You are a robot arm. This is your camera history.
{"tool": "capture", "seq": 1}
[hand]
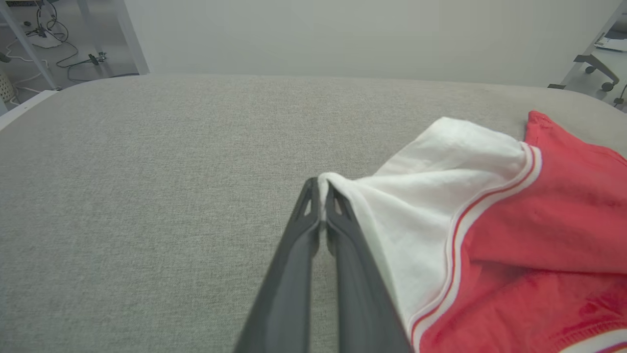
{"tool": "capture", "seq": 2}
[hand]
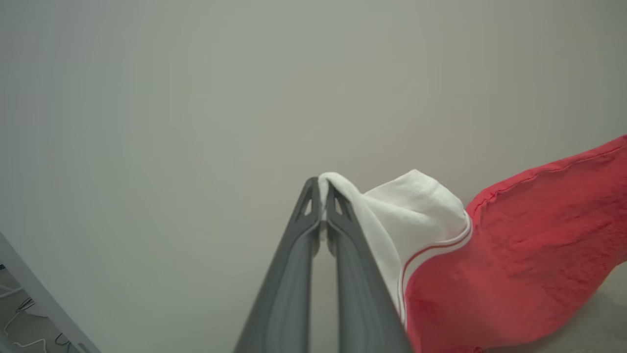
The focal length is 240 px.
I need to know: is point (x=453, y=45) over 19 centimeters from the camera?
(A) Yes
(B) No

A

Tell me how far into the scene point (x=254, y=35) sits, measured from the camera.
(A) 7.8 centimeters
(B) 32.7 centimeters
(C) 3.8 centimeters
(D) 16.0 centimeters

B

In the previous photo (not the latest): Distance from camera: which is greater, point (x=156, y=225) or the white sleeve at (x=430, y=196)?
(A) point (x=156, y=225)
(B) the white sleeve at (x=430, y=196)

A

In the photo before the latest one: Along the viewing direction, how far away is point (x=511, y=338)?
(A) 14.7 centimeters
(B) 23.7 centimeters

A

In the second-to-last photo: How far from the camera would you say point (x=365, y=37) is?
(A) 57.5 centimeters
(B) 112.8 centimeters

A

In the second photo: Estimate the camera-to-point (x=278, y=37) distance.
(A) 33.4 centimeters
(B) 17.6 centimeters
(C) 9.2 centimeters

A

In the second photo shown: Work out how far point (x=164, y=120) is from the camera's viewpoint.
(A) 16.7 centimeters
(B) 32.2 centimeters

B

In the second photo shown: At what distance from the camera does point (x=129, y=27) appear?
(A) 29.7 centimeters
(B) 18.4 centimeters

A

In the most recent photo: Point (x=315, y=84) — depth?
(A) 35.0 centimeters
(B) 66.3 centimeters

A

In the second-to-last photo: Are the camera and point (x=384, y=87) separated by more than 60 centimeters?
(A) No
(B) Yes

A

